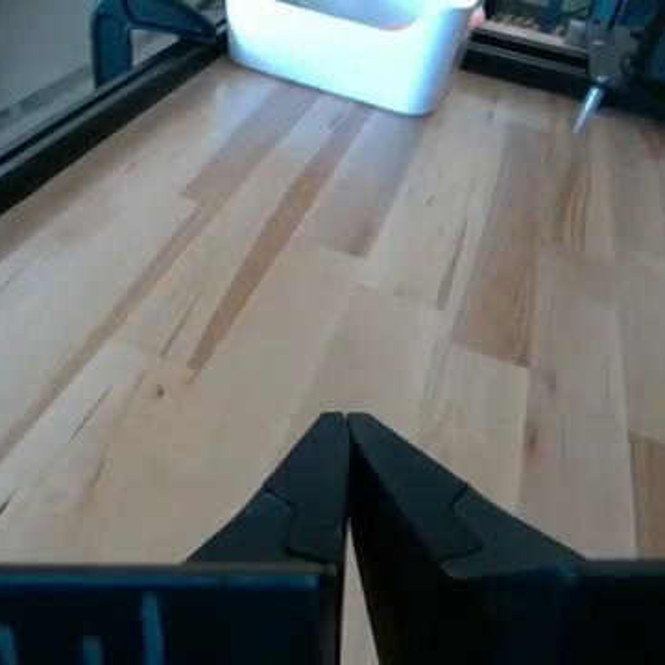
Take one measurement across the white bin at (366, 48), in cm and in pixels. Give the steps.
Actual size ≈ 18.1 cm
Opposite edges: (231, 57), (460, 57)
Size in pixels = 460 − 231 = 229 px
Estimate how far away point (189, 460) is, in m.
0.222
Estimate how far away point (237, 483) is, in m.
0.218
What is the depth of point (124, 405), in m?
0.237
